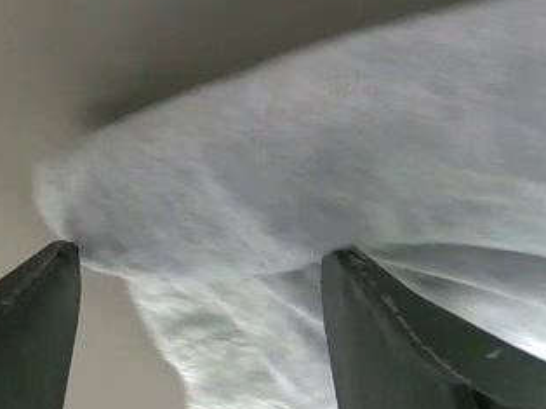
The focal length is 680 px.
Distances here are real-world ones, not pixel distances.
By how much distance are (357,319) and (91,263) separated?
7.8cm

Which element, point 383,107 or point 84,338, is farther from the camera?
point 84,338

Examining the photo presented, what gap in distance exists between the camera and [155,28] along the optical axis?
0.439ft

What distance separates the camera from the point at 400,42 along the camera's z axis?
0.113 m

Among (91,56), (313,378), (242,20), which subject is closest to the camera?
(242,20)

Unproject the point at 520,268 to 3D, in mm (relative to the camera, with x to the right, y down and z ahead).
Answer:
(45, 12, 132)

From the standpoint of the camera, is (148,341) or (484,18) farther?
(148,341)

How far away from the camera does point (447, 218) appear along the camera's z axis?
129 mm

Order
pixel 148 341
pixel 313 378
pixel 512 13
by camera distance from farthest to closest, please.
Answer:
pixel 148 341
pixel 313 378
pixel 512 13

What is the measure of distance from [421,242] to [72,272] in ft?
0.228

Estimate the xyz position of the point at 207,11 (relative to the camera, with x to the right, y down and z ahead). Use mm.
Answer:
(-12, -36, 126)

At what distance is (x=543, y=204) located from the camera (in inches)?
4.64

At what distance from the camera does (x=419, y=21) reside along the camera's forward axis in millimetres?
110

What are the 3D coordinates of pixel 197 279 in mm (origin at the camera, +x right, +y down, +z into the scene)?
(-18, 18, 163)

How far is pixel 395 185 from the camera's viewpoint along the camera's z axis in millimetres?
127

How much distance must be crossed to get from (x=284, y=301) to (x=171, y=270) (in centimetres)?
2.8

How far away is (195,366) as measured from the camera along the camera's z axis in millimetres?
192

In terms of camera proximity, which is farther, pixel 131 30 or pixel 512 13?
pixel 131 30

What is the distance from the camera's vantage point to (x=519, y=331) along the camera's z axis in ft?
0.465

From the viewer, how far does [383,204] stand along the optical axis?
5.16 inches

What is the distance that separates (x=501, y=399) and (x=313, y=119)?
6.9 cm

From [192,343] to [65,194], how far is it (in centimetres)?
5.7

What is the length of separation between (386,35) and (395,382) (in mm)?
55
